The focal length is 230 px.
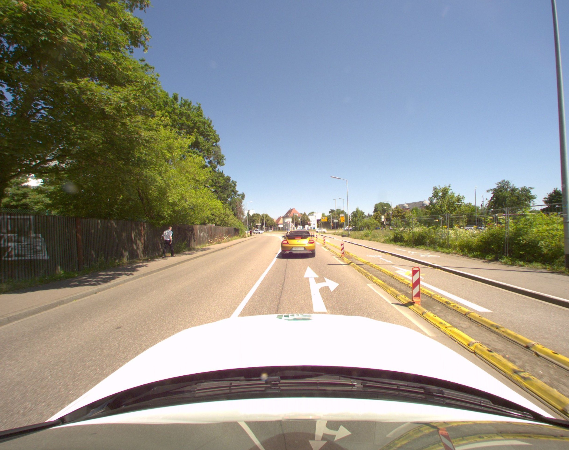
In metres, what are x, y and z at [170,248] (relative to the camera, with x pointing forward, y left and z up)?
(13.12, 6.53, -1.37)

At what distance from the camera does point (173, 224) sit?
53.1 feet

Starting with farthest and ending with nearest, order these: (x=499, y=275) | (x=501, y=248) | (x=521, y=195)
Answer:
(x=521, y=195) > (x=501, y=248) > (x=499, y=275)

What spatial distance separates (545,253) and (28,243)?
1597 centimetres

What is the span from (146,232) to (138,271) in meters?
5.10

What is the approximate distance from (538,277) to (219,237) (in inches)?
969

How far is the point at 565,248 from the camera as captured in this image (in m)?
5.98

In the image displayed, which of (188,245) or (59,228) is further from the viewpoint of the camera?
(188,245)

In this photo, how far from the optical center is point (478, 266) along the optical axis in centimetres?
745

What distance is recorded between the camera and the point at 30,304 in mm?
4885

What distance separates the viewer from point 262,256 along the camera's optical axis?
1280 cm

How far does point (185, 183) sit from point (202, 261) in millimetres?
4522

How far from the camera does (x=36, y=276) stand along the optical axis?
7.07 meters

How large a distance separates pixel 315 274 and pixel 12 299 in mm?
7475

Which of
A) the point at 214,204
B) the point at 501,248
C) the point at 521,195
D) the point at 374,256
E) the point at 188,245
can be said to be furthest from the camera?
the point at 521,195

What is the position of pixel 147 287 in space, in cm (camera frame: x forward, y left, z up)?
(651, 389, -176)

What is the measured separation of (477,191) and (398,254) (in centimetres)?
5451

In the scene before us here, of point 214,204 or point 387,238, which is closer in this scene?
point 214,204

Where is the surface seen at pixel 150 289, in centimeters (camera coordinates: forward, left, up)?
(627, 367, -174)

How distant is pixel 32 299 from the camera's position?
527cm

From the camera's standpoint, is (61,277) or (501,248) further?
(501,248)

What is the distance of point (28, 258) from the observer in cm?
689

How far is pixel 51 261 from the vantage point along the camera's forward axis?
755 centimetres
